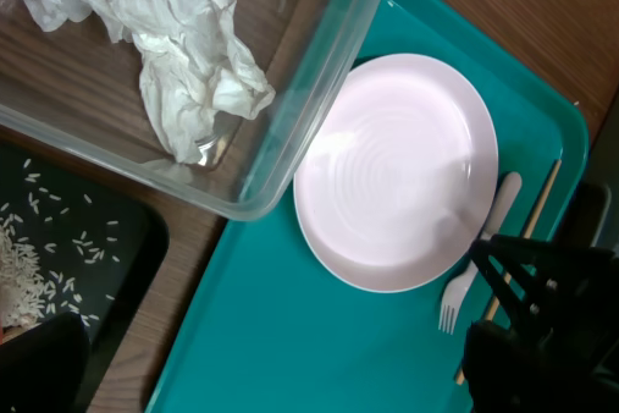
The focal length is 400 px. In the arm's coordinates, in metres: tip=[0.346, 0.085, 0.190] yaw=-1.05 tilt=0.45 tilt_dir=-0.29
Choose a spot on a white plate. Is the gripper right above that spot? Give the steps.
White plate: at (396, 175)
Spot straight below the gripper: (183, 200)
Gap right in the picture ≈ 0.171 m
Gap up in the picture ≈ 0.015 m
Picture right, in the arm's axes = (cos(yaw), sin(yaw)) = (cos(-1.05), sin(-1.05)) = (0.498, -0.867)
Picture up, in the arm's axes = (-sin(yaw), cos(yaw)) = (0.867, 0.498)
Move = gap right × picture right + gap up × picture up = 0.171 × (0.498, -0.867) + 0.015 × (0.867, 0.498) = (0.098, -0.141) m
New position = tip + move = (0.346, 0.085) + (0.098, -0.141) = (0.444, -0.056) m
Length of the move = √(0.098² + (-0.141)²) = 0.172 m
Lined up (within 0.02 m)? 0.172 ≥ 0.02, so no
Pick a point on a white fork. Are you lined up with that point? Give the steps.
White fork: at (459, 285)
Spot straight below the gripper: (183, 200)
Gap right in the picture ≈ 0.244 m
Gap up in the picture ≈ -0.088 m
Picture right, in the arm's axes = (cos(yaw), sin(yaw)) = (cos(-1.05), sin(-1.05)) = (0.498, -0.867)
Picture up, in the arm's axes = (-sin(yaw), cos(yaw)) = (0.867, 0.498)
Move = gap right × picture right + gap up × picture up = 0.244 × (0.498, -0.867) + (-0.088) × (0.867, 0.498) = (0.045, -0.255) m
New position = tip + move = (0.346, 0.085) + (0.045, -0.255) = (0.391, -0.170) m
Length of the move = √(0.045² + (-0.255)²) = 0.259 m
Lined up (within 0.02 m)? 0.259 ≥ 0.02, so no
